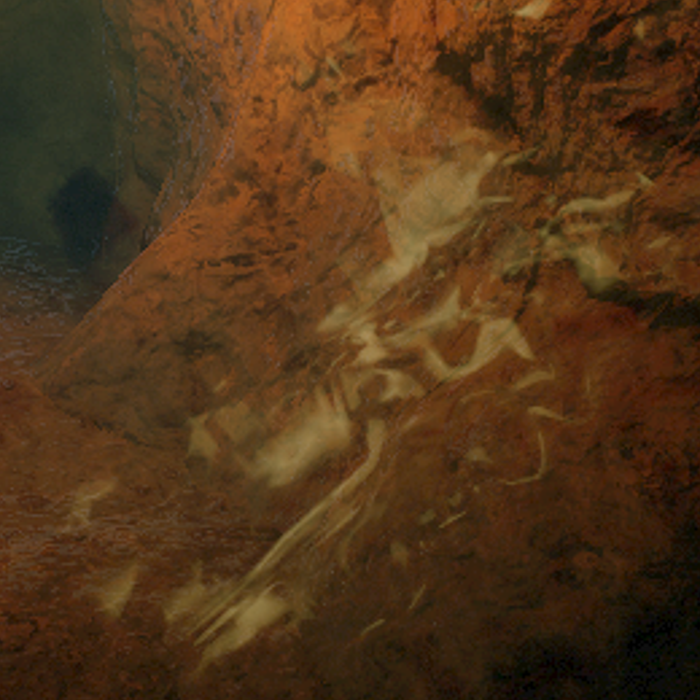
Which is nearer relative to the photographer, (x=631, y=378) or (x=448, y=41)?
(x=631, y=378)

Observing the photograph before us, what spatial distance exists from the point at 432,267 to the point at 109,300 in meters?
1.93

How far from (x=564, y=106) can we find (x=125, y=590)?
178 centimetres

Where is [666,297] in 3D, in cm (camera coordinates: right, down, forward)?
(70, -13, 213)

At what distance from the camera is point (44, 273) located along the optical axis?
24.3 feet

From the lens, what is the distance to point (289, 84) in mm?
4025

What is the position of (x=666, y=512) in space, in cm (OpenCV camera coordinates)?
(60, 30, 189)

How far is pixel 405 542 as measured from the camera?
2251 millimetres

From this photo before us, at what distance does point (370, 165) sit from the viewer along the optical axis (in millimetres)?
3624

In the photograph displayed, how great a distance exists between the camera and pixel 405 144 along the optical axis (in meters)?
3.44

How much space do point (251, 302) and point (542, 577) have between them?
92.5 inches

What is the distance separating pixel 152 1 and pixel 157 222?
1.88 m

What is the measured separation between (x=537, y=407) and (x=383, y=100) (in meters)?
1.85

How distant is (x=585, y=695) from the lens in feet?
6.03

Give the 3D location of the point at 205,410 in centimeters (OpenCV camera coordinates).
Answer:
(-68, 27, 401)

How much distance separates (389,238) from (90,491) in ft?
5.17

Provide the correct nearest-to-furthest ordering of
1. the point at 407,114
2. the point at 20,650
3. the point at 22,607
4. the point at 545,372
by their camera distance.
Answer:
the point at 20,650
the point at 22,607
the point at 545,372
the point at 407,114

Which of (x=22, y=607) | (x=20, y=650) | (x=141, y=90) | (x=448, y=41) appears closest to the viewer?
(x=20, y=650)

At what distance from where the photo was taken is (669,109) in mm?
2205

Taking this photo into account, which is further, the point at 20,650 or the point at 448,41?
the point at 448,41

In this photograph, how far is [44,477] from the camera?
3504mm

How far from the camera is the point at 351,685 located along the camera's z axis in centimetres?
209

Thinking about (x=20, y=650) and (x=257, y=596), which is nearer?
(x=20, y=650)
